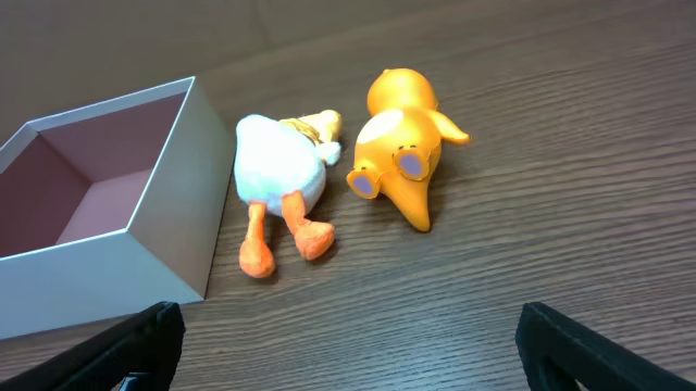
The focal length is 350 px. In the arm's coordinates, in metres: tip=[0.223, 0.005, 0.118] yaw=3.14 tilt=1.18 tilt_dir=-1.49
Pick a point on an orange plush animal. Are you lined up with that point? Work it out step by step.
Orange plush animal: pixel (401, 158)
Going straight down, the gripper lands: below the image
Gap right in the image: about 0.023 m
Gap up in the image: about 0.140 m
Image right, in the arm's axes = (cos(yaw), sin(yaw)) = (cos(3.14), sin(3.14)) = (-1.000, 0.002)
Image up, in the arm's axes = (-sin(yaw), cos(yaw)) = (-0.002, -1.000)
Move = gap right * image right + gap up * image up = 0.023 * (-1.000, 0.002) + 0.140 * (-0.002, -1.000) = (-0.023, -0.140) m
Goal = tip + move = (0.223, 0.005) + (-0.023, -0.140) = (0.200, -0.135) m
Length of the move = sqrt((-0.023)^2 + (-0.140)^2) = 0.142 m
Lined up (within 0.02 m)? 0.142 >= 0.02, so no
